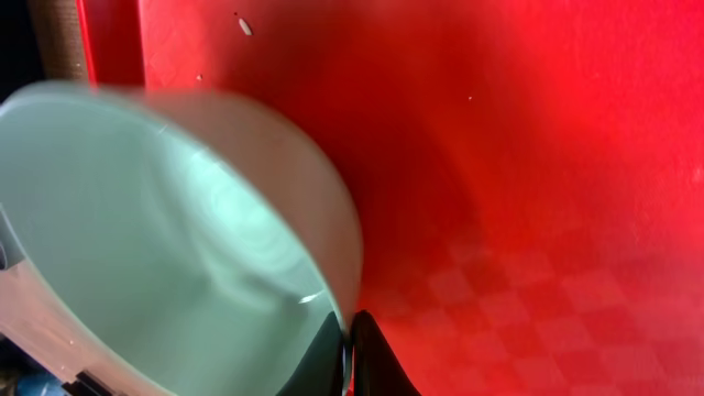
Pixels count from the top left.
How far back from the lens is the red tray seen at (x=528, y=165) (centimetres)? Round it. 10 cm, roughly.
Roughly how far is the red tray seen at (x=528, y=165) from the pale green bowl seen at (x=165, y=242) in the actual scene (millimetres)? approx 139 mm
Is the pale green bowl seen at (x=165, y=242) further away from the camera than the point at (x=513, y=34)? yes
